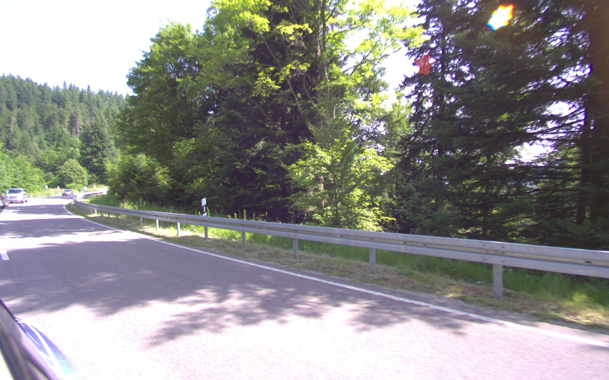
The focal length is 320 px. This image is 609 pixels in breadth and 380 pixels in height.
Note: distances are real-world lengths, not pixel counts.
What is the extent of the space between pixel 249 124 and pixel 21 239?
9.88 metres

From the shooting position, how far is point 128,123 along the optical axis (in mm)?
30518

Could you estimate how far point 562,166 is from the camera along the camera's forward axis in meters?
8.90

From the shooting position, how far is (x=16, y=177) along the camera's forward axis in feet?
196

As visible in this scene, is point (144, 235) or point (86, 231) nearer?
point (144, 235)

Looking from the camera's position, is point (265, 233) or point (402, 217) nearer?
point (265, 233)

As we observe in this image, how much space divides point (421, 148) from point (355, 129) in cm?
1864

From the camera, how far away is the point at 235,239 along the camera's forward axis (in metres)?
11.6

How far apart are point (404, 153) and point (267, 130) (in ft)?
60.6

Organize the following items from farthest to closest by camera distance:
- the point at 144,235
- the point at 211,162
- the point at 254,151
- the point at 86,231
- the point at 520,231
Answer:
the point at 211,162
the point at 254,151
the point at 86,231
the point at 144,235
the point at 520,231

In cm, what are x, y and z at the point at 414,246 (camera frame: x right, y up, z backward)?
(1081, -545, -3184)

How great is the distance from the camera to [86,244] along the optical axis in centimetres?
968

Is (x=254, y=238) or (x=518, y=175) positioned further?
(x=254, y=238)

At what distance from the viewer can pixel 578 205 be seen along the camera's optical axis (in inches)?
377

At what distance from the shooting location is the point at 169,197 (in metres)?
36.4

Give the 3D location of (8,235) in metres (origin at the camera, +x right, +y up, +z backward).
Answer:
(-11.03, -1.65, -11.78)

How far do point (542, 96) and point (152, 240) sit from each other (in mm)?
11368

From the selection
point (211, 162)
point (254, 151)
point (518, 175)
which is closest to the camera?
point (518, 175)

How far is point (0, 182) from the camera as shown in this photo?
50.1 meters

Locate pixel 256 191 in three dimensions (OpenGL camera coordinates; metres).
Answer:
(-2.51, -0.06, -16.60)

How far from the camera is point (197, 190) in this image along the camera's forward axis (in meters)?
22.0

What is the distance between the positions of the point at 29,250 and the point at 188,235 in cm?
463

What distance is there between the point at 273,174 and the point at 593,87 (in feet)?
37.1
